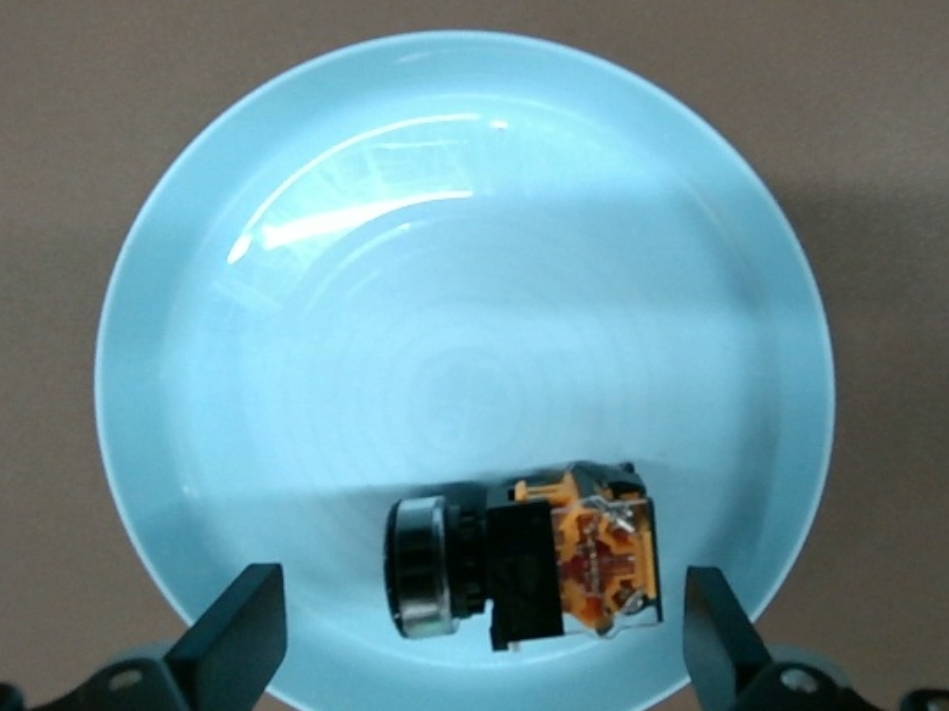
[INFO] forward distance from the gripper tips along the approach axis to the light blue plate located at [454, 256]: 0.019 m
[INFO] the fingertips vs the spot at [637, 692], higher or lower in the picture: higher
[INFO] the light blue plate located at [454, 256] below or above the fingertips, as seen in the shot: above
